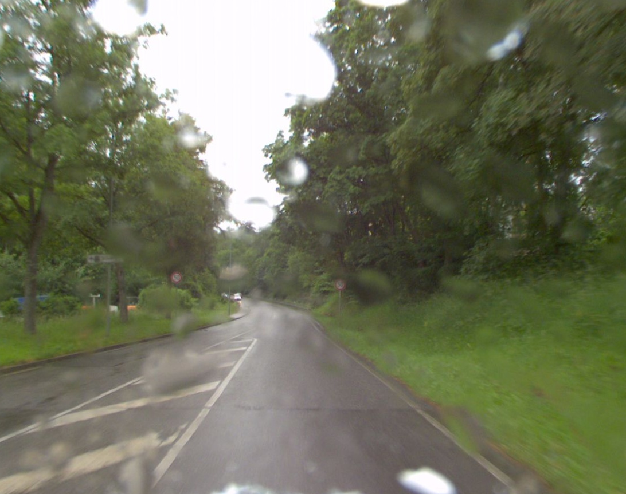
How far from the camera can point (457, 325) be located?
18850mm

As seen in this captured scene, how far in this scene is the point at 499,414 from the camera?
244 inches

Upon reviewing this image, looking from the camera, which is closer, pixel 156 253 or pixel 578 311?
pixel 578 311

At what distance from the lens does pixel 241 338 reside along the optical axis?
902 inches

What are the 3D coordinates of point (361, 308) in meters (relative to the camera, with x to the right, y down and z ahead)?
(3.94, 5.25, 46.92)

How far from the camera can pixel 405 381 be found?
1016cm

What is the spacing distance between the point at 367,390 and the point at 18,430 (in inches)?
210

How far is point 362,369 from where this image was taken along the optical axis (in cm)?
1194

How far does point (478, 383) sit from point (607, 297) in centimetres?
348

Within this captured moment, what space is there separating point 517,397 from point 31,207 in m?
16.3

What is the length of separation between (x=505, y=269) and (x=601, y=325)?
858 centimetres

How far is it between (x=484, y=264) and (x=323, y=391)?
11.3 metres

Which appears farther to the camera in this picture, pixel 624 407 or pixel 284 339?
pixel 284 339

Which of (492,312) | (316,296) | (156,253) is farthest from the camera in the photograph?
(316,296)

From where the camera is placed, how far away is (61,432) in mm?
6245

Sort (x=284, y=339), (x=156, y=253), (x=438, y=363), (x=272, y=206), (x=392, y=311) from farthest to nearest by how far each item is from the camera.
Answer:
(x=272, y=206) > (x=156, y=253) > (x=392, y=311) > (x=284, y=339) > (x=438, y=363)

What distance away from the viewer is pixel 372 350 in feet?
51.0

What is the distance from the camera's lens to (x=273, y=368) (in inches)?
485

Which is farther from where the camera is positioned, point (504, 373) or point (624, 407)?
point (504, 373)

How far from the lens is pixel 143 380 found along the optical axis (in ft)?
34.3

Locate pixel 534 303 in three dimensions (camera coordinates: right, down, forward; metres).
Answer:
(5.72, 1.50, 14.78)

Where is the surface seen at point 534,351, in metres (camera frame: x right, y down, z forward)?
(3.98, 1.89, 10.20)

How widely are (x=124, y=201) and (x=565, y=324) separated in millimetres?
25476
